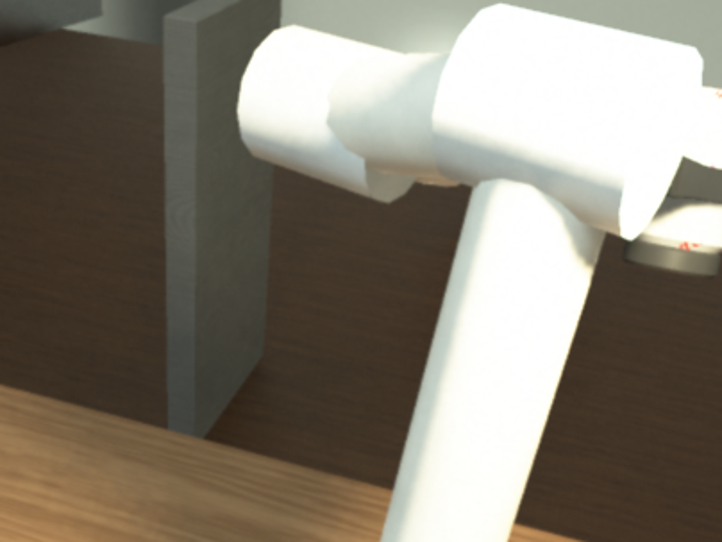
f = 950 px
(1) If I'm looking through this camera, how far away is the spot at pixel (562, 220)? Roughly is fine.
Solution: approximately 36 centimetres
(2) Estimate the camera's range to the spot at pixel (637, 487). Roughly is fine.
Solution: approximately 222 centimetres
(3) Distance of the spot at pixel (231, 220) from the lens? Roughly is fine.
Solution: approximately 209 centimetres
